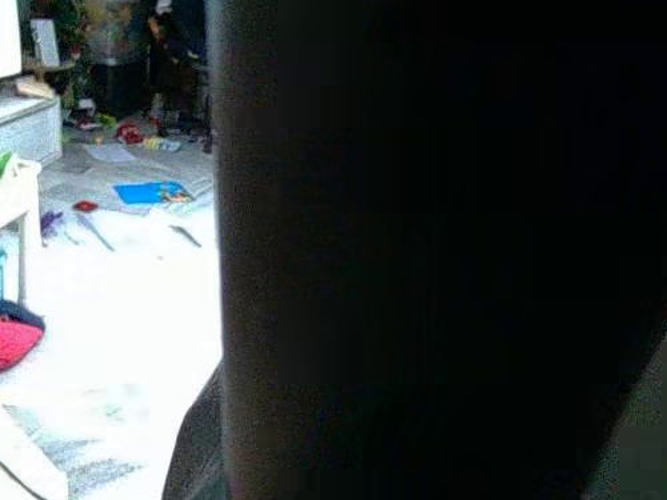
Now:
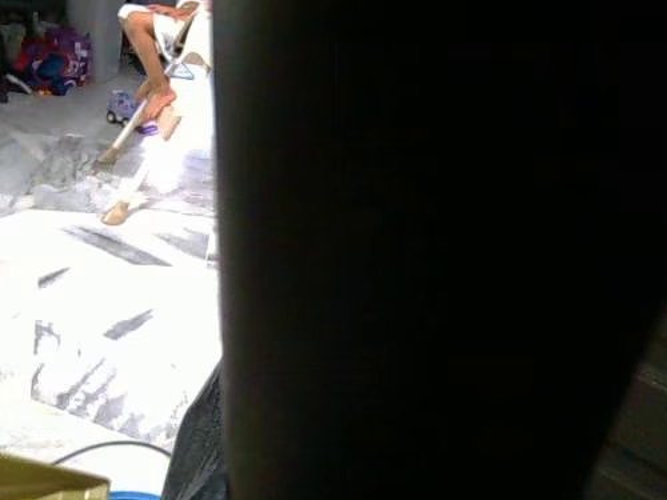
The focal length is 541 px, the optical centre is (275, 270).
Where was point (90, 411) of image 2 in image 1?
hidden
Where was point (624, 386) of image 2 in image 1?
on the gripper
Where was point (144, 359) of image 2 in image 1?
hidden
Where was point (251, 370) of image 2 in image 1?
on the gripper
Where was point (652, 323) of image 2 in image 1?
on the gripper
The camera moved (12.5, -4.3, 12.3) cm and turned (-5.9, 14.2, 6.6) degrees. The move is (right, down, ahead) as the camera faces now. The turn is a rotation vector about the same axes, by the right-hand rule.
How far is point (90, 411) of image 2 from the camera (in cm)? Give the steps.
Match in image 1: hidden, so can't triangulate
Depth ~ 105.4 cm
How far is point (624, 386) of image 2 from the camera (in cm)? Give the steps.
Match in image 1: it moves with the camera, so can't triangulate
Depth ~ 5.8 cm
